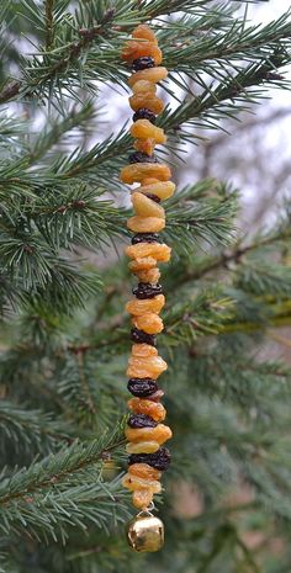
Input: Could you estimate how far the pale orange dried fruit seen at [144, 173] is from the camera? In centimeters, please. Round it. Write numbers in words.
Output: Forty centimetres.
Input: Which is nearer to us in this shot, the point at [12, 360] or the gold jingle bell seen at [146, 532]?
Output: The gold jingle bell seen at [146, 532].
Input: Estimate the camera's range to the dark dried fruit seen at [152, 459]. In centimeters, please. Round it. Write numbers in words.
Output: Thirty-nine centimetres.
